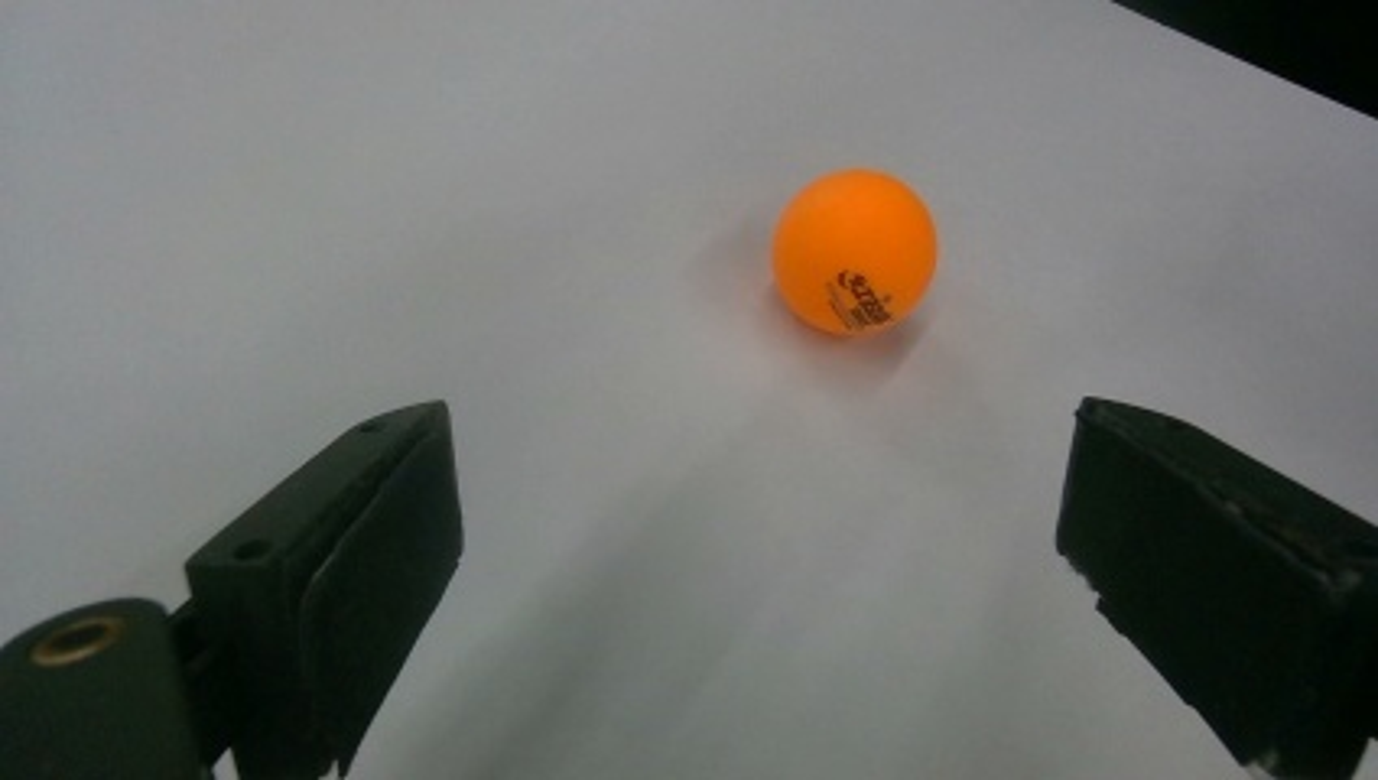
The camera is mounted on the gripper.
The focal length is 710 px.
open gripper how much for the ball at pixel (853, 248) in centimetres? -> 3.8
